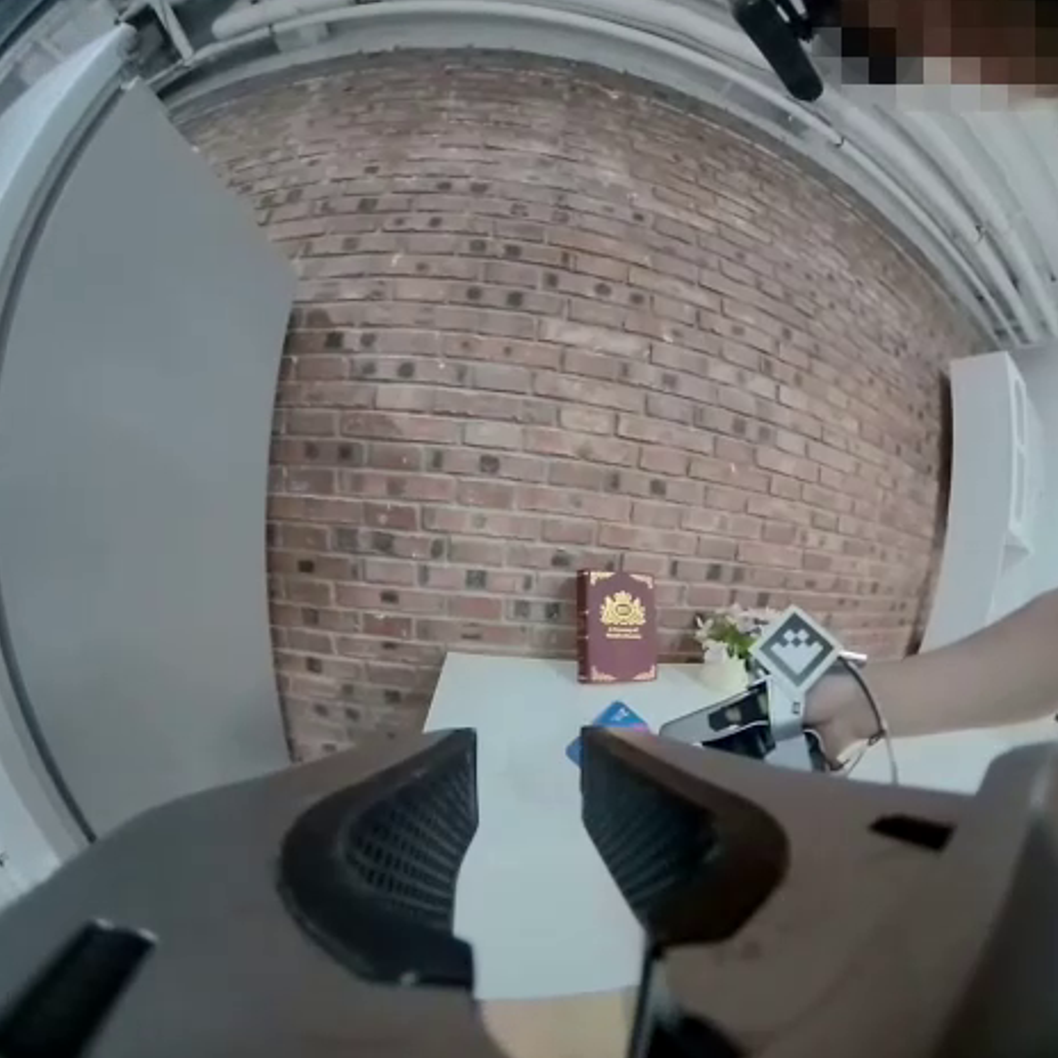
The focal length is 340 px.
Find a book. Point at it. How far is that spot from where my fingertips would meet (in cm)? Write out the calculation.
Where the fingertips would meet: pixel (546, 710), depth ≈ 11.0 cm
Book: pixel (614, 600), depth ≈ 66.5 cm
Ahead = object depth - fingertip depth = 66.5 - 11.0 = 55.5 cm
Right of the fingertips ≈ 17.4 cm
Down from the fingertips ≈ 4.3 cm
Distance = √(ahead² + right² + down²) = √(55.5² + 17.4² + 4.3²) = 58.3 cm
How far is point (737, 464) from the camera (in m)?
0.719
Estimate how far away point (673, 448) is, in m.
0.698
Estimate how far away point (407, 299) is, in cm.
59.2
